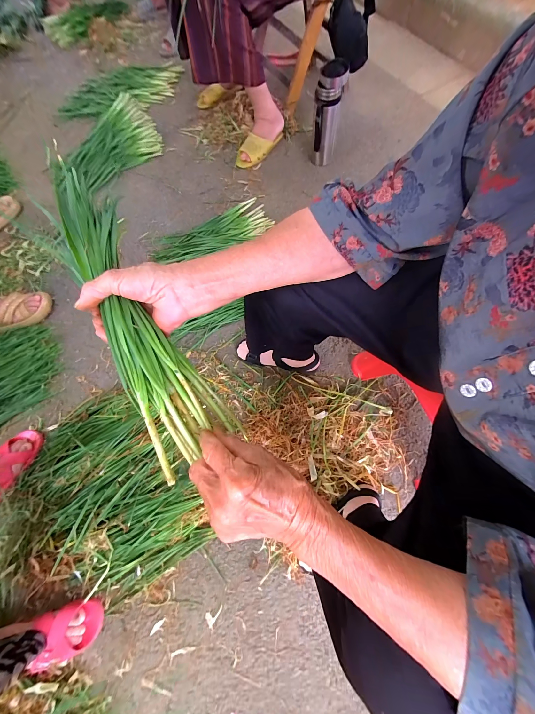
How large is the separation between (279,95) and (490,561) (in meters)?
1.560

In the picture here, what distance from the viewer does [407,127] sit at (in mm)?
946

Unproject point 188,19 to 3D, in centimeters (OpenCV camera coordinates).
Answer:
(-19.3, -82.0, 61.8)

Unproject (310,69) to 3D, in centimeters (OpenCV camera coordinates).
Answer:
(16.7, -110.9, 98.2)

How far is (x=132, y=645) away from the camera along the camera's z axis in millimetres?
556

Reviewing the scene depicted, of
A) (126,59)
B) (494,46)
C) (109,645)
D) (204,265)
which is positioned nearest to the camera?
(204,265)

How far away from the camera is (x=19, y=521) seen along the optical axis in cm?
62.3

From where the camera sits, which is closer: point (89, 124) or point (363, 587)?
point (363, 587)

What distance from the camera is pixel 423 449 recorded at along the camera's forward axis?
0.630 metres

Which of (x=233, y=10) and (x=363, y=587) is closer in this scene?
(x=363, y=587)

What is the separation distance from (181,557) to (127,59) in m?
1.945

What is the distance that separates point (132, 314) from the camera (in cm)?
25.2

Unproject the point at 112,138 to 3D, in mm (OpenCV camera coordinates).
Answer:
(-537, -760, 883)

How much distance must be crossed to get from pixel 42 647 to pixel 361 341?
82.0 centimetres

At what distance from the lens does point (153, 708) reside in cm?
52.2

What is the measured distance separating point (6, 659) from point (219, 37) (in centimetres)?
143.5

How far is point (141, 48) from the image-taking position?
1.133 metres

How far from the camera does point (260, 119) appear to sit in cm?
92.5

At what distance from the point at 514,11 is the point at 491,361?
1.859 meters

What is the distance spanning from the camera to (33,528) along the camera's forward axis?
0.620 m

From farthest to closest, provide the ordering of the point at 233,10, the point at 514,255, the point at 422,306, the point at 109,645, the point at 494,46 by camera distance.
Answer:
the point at 494,46 > the point at 233,10 > the point at 109,645 > the point at 422,306 > the point at 514,255

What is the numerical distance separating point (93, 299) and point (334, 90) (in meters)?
0.963

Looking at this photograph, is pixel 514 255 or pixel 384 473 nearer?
pixel 514 255
